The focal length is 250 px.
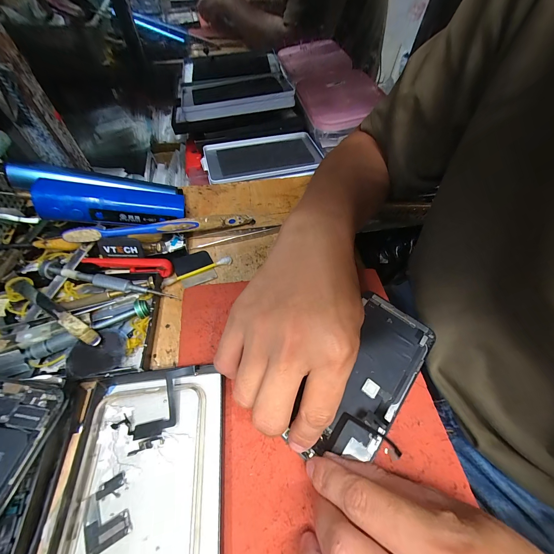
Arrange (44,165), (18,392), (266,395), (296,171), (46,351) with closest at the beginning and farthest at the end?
1. (266,395)
2. (18,392)
3. (46,351)
4. (44,165)
5. (296,171)

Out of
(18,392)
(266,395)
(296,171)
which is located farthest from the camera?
(296,171)

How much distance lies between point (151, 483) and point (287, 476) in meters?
0.092

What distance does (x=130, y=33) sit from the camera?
19.90 inches

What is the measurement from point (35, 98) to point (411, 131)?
0.359 metres

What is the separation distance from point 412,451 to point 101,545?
209 millimetres

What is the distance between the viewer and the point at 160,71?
540 mm

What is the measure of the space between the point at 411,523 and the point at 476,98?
0.983ft

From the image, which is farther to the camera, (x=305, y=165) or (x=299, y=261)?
(x=305, y=165)

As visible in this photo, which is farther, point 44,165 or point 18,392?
point 44,165

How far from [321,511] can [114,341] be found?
193 mm

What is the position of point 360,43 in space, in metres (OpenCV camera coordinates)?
(0.209, -0.586, 0.637)

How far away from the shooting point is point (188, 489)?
0.168 meters

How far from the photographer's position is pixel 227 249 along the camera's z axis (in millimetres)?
295

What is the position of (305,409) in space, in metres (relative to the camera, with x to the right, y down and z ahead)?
(0.017, 0.080, 0.154)

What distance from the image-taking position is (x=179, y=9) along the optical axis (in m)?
0.595

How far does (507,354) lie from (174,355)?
32.9 cm

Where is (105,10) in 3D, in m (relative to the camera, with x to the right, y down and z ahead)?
(-0.311, -0.483, 0.461)

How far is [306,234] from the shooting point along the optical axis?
0.190 metres

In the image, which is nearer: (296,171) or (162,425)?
(162,425)

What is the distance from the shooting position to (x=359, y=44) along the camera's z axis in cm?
63.7

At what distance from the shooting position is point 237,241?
11.79 inches

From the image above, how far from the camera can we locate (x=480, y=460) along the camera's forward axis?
0.296 m
